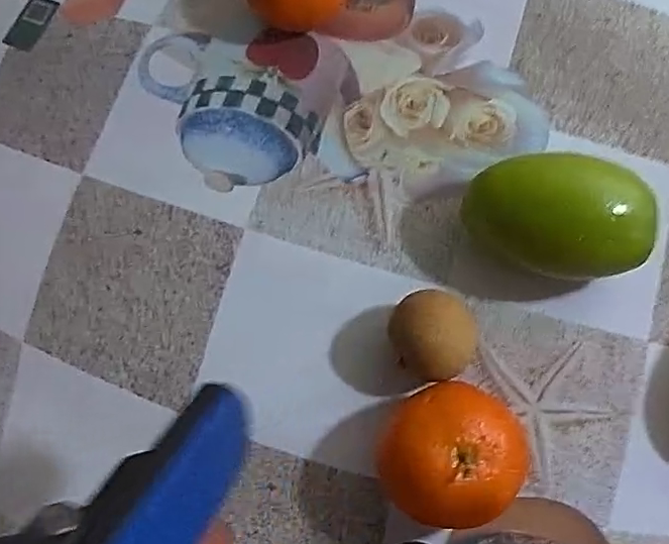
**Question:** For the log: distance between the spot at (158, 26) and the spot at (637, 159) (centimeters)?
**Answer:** 18.4 centimeters or so.

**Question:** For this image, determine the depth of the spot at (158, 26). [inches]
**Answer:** Its depth is about 8.6 inches.

